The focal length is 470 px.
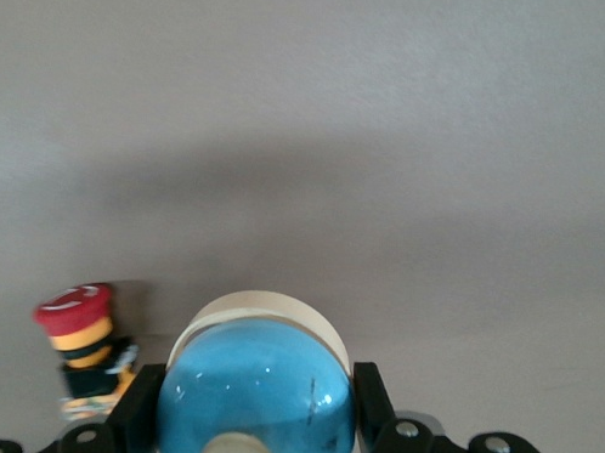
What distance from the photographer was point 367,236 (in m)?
0.254

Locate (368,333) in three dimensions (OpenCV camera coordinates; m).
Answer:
(0.037, 0.060, 0.266)

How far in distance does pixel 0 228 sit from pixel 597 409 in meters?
0.354

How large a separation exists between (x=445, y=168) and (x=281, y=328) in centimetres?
14.8

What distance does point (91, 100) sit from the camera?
0.246 m

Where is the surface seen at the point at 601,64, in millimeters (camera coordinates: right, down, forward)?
(146, -79, 229)

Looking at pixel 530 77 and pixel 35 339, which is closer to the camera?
pixel 530 77

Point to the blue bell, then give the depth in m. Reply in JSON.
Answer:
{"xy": [256, 405], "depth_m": 0.121}

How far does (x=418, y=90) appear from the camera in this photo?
0.236 metres

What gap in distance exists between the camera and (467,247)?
0.252 meters

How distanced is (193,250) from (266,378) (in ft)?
0.491

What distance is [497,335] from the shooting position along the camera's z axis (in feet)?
0.861

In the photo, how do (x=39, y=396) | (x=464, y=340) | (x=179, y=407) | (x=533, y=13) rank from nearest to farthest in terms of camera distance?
(x=179, y=407)
(x=533, y=13)
(x=464, y=340)
(x=39, y=396)

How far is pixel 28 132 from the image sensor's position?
25.2 centimetres

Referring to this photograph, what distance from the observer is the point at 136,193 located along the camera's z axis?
0.841 feet

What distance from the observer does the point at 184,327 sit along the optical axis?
0.892ft

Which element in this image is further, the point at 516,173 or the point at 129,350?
the point at 129,350

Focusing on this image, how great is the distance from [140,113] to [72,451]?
18.3 cm
